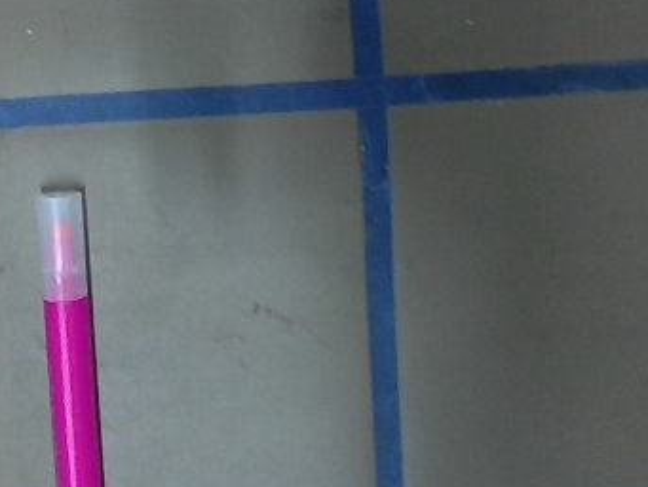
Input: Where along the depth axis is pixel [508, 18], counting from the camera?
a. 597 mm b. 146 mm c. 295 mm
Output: c
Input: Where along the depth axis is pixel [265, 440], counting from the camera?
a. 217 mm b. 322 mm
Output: b
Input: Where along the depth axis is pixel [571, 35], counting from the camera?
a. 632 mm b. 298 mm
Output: b
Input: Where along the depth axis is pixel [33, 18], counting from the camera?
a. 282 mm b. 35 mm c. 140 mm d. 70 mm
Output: a
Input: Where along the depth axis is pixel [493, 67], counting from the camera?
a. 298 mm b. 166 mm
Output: a
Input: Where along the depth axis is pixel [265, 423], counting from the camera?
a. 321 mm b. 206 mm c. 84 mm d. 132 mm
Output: a
